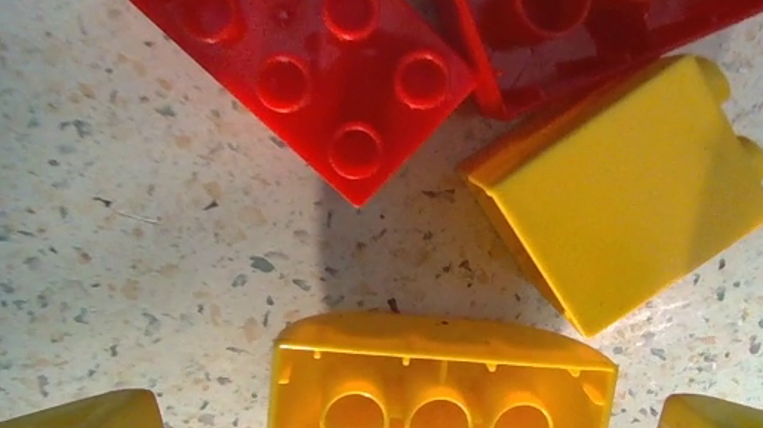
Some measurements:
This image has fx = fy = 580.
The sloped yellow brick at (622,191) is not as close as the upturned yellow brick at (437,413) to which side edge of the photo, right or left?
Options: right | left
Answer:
left
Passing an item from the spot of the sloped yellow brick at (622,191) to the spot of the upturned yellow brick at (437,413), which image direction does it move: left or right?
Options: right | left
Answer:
left
